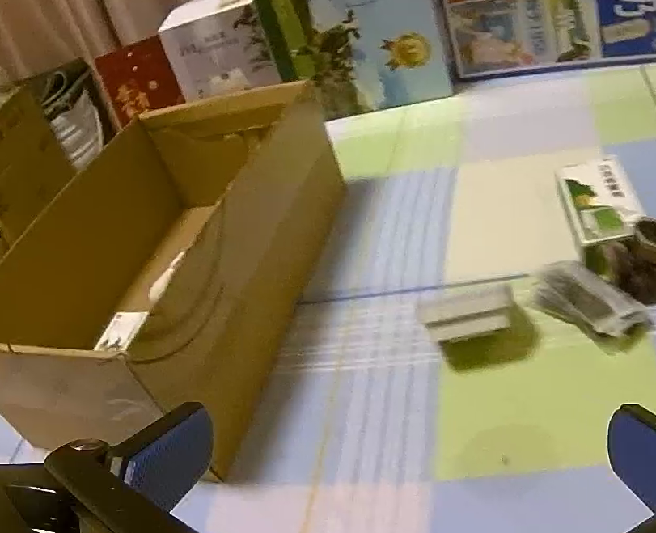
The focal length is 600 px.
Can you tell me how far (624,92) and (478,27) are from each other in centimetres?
19.5

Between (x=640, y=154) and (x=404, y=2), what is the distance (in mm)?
318

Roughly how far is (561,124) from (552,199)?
0.452 ft

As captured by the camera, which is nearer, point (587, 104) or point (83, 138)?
point (587, 104)

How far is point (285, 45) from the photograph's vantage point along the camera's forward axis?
70.3 cm

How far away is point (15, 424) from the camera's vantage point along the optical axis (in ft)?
1.47

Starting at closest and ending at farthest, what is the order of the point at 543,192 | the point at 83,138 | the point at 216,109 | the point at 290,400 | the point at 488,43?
1. the point at 290,400
2. the point at 543,192
3. the point at 216,109
4. the point at 488,43
5. the point at 83,138

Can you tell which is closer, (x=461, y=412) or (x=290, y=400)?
(x=461, y=412)

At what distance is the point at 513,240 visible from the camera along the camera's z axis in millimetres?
488

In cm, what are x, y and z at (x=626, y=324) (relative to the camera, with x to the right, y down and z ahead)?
(19.4, 3.9, 36.0)

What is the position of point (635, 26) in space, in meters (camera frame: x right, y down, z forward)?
(0.364, -0.295, 0.622)

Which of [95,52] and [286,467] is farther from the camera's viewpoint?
[95,52]

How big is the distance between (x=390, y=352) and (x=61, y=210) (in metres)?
0.33

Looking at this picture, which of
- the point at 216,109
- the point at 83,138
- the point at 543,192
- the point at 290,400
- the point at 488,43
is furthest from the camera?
the point at 83,138

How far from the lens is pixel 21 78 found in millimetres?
1869

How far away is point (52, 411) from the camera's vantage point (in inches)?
15.59

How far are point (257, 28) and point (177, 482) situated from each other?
2.204 ft

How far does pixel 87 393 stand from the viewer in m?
0.35

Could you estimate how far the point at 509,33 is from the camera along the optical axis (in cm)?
68.0

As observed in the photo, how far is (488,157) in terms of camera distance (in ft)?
1.94

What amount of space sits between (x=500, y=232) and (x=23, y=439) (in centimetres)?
46.2

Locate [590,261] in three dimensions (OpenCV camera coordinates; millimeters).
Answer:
(191, -3, 414)

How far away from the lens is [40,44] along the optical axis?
1.79 meters
